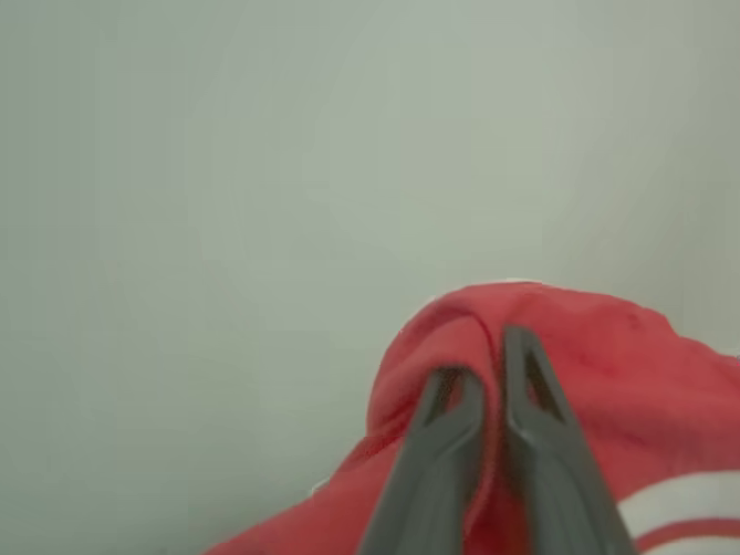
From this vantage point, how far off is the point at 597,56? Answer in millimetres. 619 millimetres.
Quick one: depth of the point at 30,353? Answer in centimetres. 44.6 centimetres.
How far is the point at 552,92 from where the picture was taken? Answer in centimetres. 60.5 centimetres.
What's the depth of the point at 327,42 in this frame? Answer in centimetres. 48.2 centimetres.
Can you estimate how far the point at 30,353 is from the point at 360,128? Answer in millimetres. 325 millimetres.
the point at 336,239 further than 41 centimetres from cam Yes.
